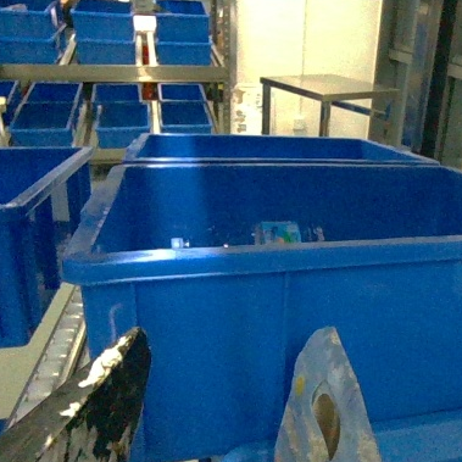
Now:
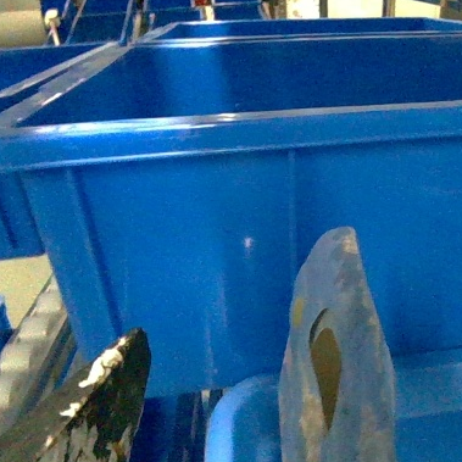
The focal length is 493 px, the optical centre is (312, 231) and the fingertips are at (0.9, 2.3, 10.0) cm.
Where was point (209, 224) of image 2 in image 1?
[223, 326]
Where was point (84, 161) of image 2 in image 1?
[144, 278]
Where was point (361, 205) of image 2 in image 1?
[332, 312]
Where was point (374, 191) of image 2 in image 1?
[341, 302]
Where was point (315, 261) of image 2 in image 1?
[311, 350]
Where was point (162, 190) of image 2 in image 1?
[194, 301]
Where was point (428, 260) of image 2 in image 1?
[378, 351]
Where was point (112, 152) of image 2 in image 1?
[167, 274]
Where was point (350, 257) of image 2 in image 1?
[336, 347]
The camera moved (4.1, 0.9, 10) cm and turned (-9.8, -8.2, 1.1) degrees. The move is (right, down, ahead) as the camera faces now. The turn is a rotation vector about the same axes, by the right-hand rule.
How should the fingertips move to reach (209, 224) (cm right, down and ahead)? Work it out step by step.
Same point in image 1: (223, 326)
Lens distortion: small
With the camera's turn undone = (223, 326) rotated by (9.8, 8.2, -1.1) degrees = (297, 241)
Disparity in x = 297 − 209 = 88 px
Pixels from centre = 297 − 312 = -15 px
Depth = (focal length × move right − pixels from centre × move ahead) ÷ disparity = (493 × 4.1 − (-15) × 10) ÷ 88 = (2021.3 − (-150)) ÷ 88 = 2171.3 ÷ 88 = 24.7 cm
Right of the camera = (x − centre x) × depth ÷ focal length = (209 − 312) × 24.7 ÷ 493 = -5.2 cm
Down from the camera = (y − centre y) × depth ÷ focal length = (224 − 231) × 24.7 ÷ 493 = -0.4 cm
Offset = (right, down, depth) − fingertips = (-5.2, -0.4, 24.7) − (0.9, 2.3, 10.0) = (-6.1, -2.7, 14.7) cm
Would the fingertips close on that exact spot? no
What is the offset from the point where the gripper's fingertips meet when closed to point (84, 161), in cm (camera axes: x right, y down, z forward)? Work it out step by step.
Same point in image 1: (144, 278)
Lens distortion: small
With the camera's turn undone = (144, 278) rotated by (9.8, 8.2, -1.1) degrees = (220, 196)
Disparity in x = 220 − 84 = 136 px
Pixels from centre = 220 − 312 = -92 px
Depth = (focal length × move right − pixels from centre × move ahead) ÷ disparity = (493 × 4.1 − (-92) × 10) ÷ 136 = (2021.3 − (-920)) ÷ 136 = 2941.3 ÷ 136 = 21.6 cm
Right of the camera = (x − centre x) × depth ÷ focal length = (84 − 312) × 21.6 ÷ 493 = -10.0 cm
Down from the camera = (y − centre y) × depth ÷ focal length = (161 − 231) × 21.6 ÷ 493 = -3.1 cm
Offset = (right, down, depth) − fingertips = (-10.0, -3.1, 21.6) − (0.9, 2.3, 10.0) = (-10.9, -5.4, 11.6) cm
Would the fingertips close on that exact spot? no
